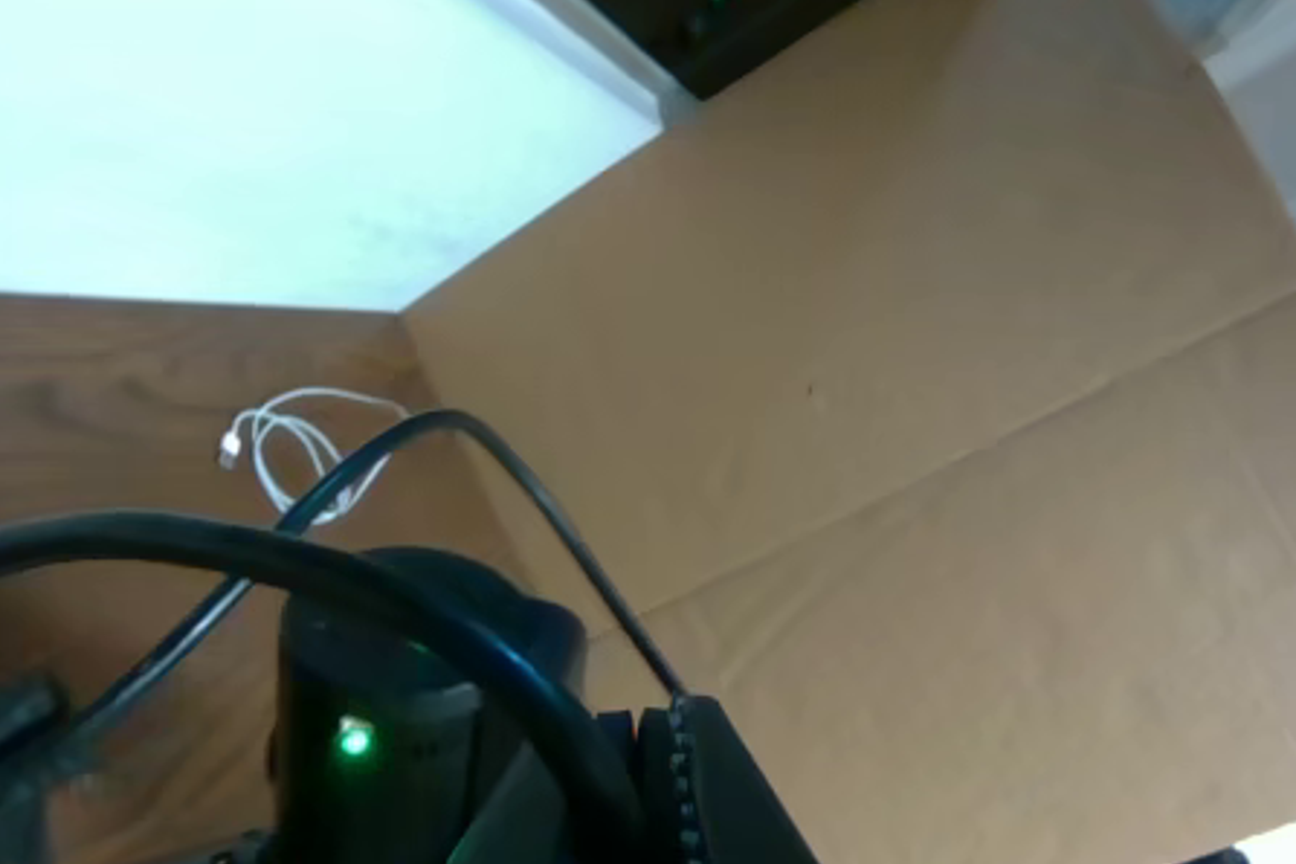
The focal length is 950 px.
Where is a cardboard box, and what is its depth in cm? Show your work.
Location: (920, 366)
Endpoints: (732, 90), (1200, 850)
Apparent size = sqrt((1200 - 732)**2 + (850 - 90)**2) = 893 px
Real size ~ 79.1 cm
Distance = focal length * real size / apparent size = 950 * 79.1 / 893 = 84.1 cm
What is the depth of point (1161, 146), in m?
0.769
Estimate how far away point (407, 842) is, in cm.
20.4
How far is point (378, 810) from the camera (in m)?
0.198
